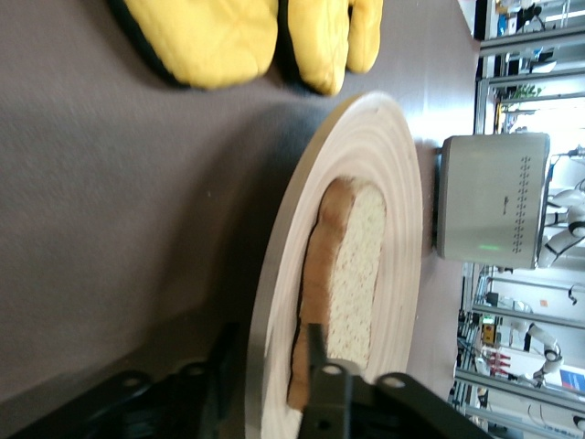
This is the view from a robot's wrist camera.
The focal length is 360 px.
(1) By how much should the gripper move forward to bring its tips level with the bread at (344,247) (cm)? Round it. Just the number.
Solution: 5
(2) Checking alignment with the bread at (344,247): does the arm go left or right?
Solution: right
